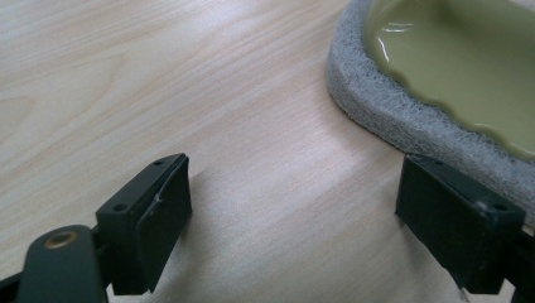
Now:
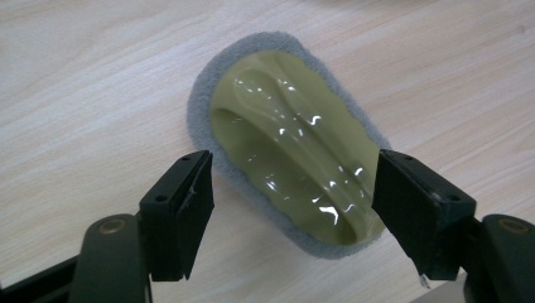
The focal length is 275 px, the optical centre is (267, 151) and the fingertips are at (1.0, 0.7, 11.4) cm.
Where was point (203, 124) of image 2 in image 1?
[364, 57]
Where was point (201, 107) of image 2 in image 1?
[354, 42]
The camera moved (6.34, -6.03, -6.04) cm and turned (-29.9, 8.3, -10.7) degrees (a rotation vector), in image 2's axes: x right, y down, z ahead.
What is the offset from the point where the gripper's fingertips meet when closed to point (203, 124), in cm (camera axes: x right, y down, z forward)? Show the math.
Match in image 1: (364, 57)
Lens distortion: small
With the camera's turn undone = (364, 57) rotated by (29.9, -8.3, 10.7) degrees = (385, -120)
Disparity in y = -120 - 124 = -244 px
Pixels from centre = -120 - 151 = -271 px
Depth = (focal length * move down - pixels from centre * move ahead) / disparity = (275 * (-6.03) - (-271) * (-6.04)) / (-244) = (-1658.25 - 1636.84) / (-244) = -3295.09 / (-244) = 13.5 cm
Right of the camera = (x - centre x) * depth / focal length = (203 - 267) * 13.5 / 275 = -3.1 cm
Down from the camera = (y - centre y) * depth / focal length = (124 - 151) * 13.5 / 275 = -1.3 cm
Offset = (right, down, depth) - fingertips = (-3.1, -1.3, 13.5) - (1.0, 0.7, 11.4) = (-4.1, -2.0, 2.1) cm
Between the fingers? no
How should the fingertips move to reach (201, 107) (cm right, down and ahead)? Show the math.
Match in image 1: (354, 42)
Lens distortion: small
With the camera's turn undone = (354, 42) rotated by (29.9, -8.3, 10.7) degrees = (382, -152)
Disparity in y = -152 - 107 = -259 px
Pixels from centre = -152 - 151 = -303 px
Depth = (focal length * move down - pixels from centre * move ahead) / disparity = (275 * (-6.03) - (-303) * (-6.04)) / (-259) = (-1658.25 - 1830.12) / (-259) = -3488.37 / (-259) = 13.5 cm
Right of the camera = (x - centre x) * depth / focal length = (201 - 267) * 13.5 / 275 = -3.2 cm
Down from the camera = (y - centre y) * depth / focal length = (107 - 151) * 13.5 / 275 = -2.2 cm
Offset = (right, down, depth) - fingertips = (-3.2, -2.2, 13.5) - (1.0, 0.7, 11.4) = (-4.2, -2.9, 2.1) cm
Between the fingers? no
